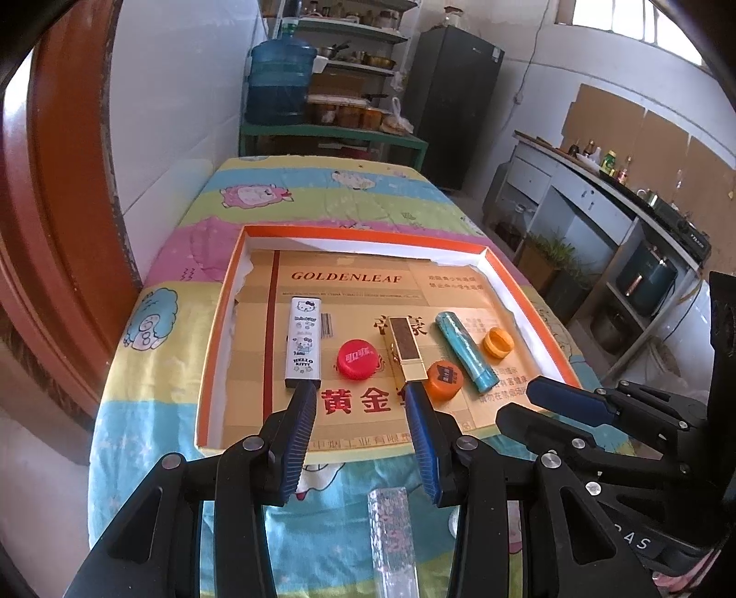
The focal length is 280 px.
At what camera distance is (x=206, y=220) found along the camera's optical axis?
12.64 inches

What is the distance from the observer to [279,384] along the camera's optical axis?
0.617 feet

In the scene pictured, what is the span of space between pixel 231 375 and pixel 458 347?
0.182m

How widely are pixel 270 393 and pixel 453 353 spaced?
0.154 meters

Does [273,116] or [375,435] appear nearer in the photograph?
[375,435]

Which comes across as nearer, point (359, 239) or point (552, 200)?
point (359, 239)

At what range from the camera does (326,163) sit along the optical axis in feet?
1.927

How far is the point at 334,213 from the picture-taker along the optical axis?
15.33 inches

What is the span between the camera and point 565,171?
96.0 centimetres

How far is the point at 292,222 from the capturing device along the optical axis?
353 millimetres

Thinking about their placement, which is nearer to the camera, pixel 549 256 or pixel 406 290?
pixel 406 290

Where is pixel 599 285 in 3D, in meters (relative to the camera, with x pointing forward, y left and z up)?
(0.934, -1.056, 0.132)

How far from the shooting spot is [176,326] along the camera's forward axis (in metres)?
0.202

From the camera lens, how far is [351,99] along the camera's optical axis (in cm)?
94.8

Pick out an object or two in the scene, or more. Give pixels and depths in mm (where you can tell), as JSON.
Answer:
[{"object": "orange cap", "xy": [444, 380], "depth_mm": 202}, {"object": "orange-rimmed tray", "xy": [220, 322], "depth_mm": 185}, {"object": "clear glittery bar", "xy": [391, 534]}, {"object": "blanket-covered table", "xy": [152, 414], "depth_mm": 146}, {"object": "gold case", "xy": [406, 350], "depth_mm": 208}, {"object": "white Hello Kitty case", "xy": [304, 347], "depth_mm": 199}]

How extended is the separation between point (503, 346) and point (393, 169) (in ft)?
1.829

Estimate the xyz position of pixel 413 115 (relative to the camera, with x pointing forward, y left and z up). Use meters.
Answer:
(1.790, -0.399, 1.561)

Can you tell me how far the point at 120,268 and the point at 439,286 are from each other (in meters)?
0.329
